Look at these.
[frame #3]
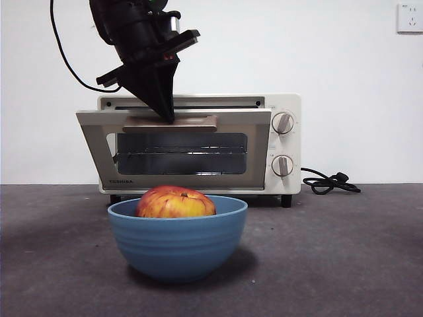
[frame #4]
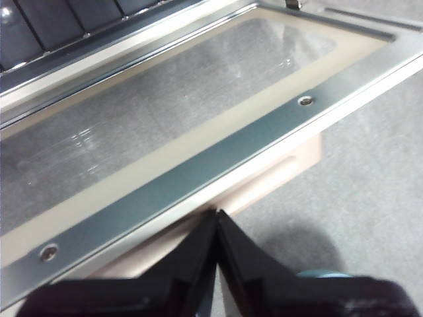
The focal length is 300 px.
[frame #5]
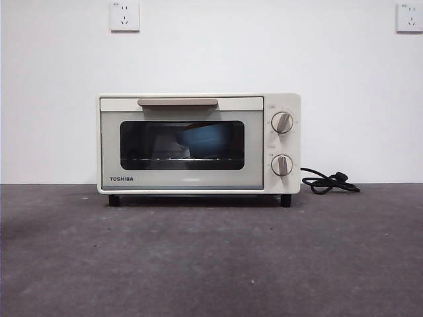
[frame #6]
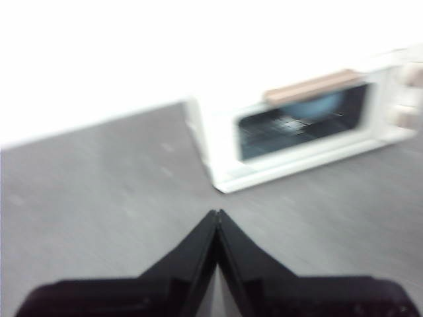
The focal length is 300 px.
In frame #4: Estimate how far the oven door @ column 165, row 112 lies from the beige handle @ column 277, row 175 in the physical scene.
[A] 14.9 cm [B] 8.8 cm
[B] 8.8 cm
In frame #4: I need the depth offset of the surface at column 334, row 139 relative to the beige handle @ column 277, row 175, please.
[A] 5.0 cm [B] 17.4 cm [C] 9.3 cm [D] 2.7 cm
[B] 17.4 cm
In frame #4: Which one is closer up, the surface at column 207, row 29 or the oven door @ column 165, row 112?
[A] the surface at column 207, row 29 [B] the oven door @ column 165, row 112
[B] the oven door @ column 165, row 112
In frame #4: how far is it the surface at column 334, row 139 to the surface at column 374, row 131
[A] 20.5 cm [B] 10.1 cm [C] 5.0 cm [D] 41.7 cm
[C] 5.0 cm
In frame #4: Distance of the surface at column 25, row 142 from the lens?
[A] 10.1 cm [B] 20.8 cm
[B] 20.8 cm
